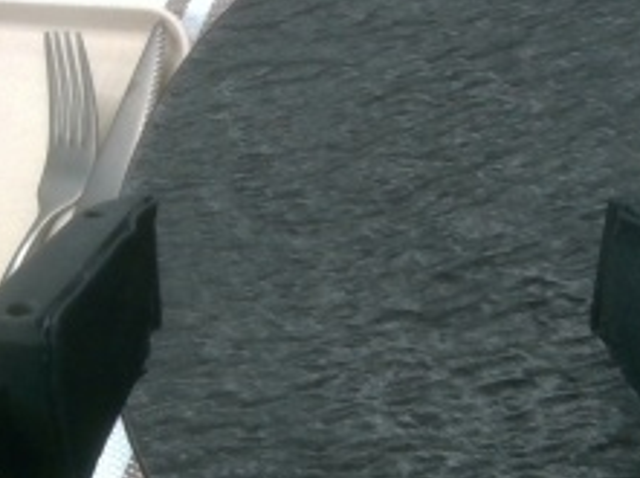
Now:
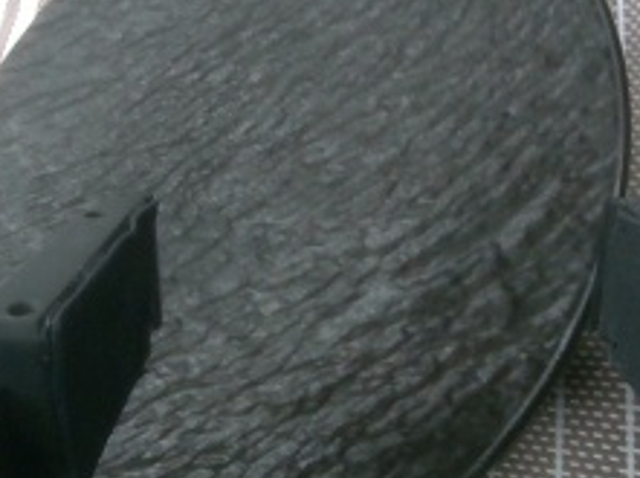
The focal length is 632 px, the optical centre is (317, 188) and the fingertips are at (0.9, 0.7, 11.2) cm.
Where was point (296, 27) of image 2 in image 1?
[594, 61]
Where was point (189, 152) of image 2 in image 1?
[443, 172]
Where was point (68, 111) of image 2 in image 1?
[290, 88]
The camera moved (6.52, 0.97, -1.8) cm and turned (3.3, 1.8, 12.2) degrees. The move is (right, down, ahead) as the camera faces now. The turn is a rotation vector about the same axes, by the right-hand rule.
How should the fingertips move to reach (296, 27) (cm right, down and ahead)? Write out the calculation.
In image 1: (594, 61)
Lens distortion: small
With the camera's turn undone = (594, 61) rotated by (-3.3, -1.8, -12.2) degrees = (539, 48)
Shift in x = 539 - 296 = 243 px
Pixels from centre = 539 - 317 = 222 px
Depth = (focal length * move right - pixels from centre * move ahead) / shift = (632 * 6.52 - 222 * (-1.8)) / 243 = (4120.64 - (-399.6)) / 243 = 4520.24 / 243 = 18.6 cm
Right of the camera = (x - centre x) * depth / focal length = (296 - 317) * 18.6 / 632 = -0.6 cm
Down from the camera = (y - centre y) * depth / focal length = (27 - 188) * 18.6 / 632 = -4.7 cm
Offset = (right, down, depth) - fingertips = (-0.6, -4.7, 18.6) - (0.9, 0.7, 11.2) = (-1.5, -5.4, 7.4) cm
Between the fingers? no
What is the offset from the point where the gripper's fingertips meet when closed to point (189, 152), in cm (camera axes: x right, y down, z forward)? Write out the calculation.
In image 1: (443, 172)
Lens distortion: small
With the camera's turn undone = (443, 172) rotated by (-3.3, -1.8, -12.2) degrees = (420, 184)
Shift in x = 420 - 189 = 231 px
Pixels from centre = 420 - 317 = 103 px
Depth = (focal length * move right - pixels from centre * move ahead) / shift = (632 * 6.52 - 103 * (-1.8)) / 231 = (4120.64 - (-185.4)) / 231 = 4306.04 / 231 = 18.6 cm
Right of the camera = (x - centre x) * depth / focal length = (189 - 317) * 18.6 / 632 = -3.8 cm
Down from the camera = (y - centre y) * depth / focal length = (152 - 188) * 18.6 / 632 = -1.1 cm
Offset = (right, down, depth) - fingertips = (-3.8, -1.1, 18.6) - (0.9, 0.7, 11.2) = (-4.7, -1.8, 7.4) cm
Between the fingers? no
